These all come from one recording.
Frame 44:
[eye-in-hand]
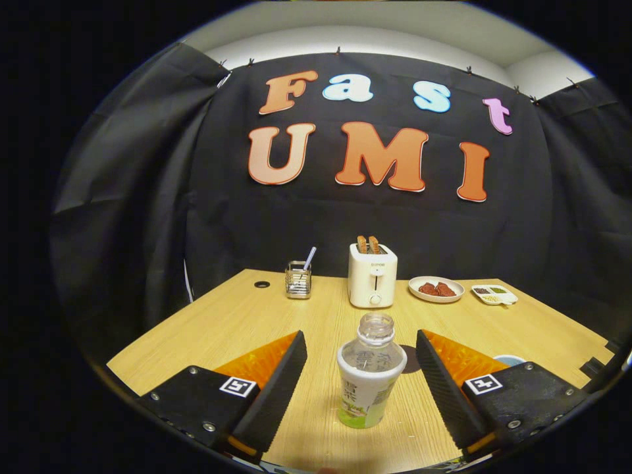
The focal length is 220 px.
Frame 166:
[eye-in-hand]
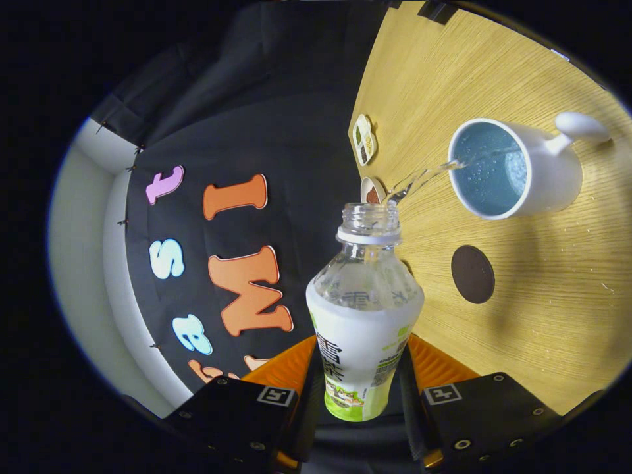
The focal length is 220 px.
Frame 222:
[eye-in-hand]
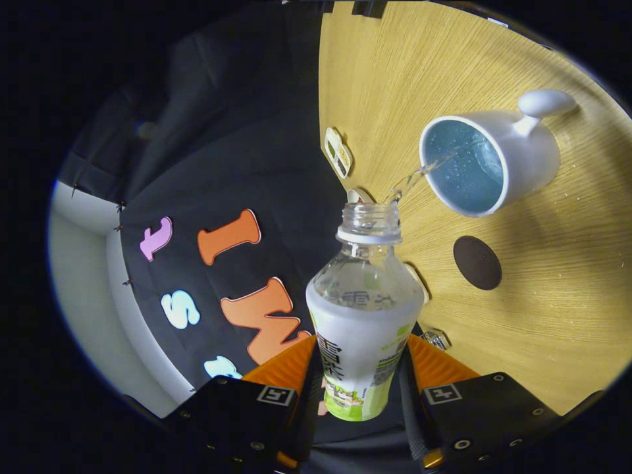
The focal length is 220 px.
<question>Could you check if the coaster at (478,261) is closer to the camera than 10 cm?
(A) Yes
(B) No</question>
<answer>(B)</answer>
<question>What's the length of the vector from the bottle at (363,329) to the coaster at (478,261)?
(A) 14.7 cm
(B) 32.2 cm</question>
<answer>(B)</answer>
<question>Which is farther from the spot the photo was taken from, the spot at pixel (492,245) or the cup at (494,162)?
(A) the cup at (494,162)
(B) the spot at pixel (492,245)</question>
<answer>(B)</answer>
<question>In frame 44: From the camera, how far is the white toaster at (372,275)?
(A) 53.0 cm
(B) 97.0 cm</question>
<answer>(A)</answer>
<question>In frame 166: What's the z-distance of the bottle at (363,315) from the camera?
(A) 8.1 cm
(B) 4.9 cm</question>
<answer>(A)</answer>
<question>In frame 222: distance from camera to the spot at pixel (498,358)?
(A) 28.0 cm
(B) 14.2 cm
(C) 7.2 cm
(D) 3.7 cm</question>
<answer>(A)</answer>
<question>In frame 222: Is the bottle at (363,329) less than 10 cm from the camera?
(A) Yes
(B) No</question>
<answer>(A)</answer>
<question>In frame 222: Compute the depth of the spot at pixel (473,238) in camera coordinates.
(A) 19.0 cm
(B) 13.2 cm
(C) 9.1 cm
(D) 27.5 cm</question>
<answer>(D)</answer>
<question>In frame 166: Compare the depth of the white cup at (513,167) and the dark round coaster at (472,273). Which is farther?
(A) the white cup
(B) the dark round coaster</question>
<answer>(B)</answer>
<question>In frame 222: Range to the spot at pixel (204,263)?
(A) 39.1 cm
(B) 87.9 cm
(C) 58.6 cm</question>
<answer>(B)</answer>
